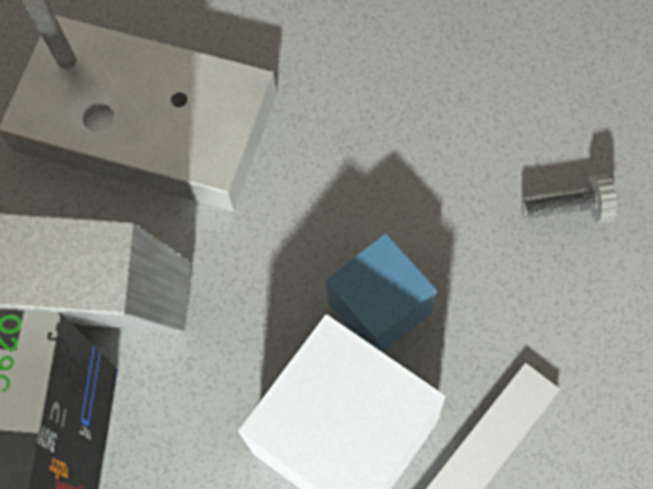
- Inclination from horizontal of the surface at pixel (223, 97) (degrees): 0°
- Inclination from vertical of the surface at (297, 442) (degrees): 90°
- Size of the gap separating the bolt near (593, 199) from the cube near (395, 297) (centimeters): 5 cm
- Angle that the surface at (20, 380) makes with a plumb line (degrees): 90°
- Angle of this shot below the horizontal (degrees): 69°
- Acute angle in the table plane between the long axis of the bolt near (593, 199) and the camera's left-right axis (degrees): 8°
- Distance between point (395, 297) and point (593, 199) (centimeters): 9 cm
